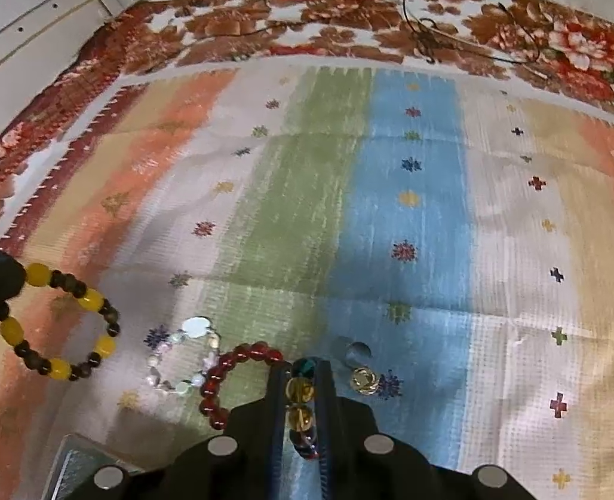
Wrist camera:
Between the spot at (146, 55) and the spot at (481, 365), the one closer to the camera is the spot at (481, 365).
As far as I can tell, the spot at (39, 234) is 393mm from the camera.
In camera coordinates, the spot at (513, 84) has a depth of 485mm.
Looking through the camera, the spot at (361, 377) is about 249mm away.
From where the picture was taken, the spot at (404, 106) is about 451mm away.
Along the camera's viewing axis, the spot at (445, 162) is 375mm out.
The spot at (445, 162) and the spot at (513, 84) sit about 277mm from each other.
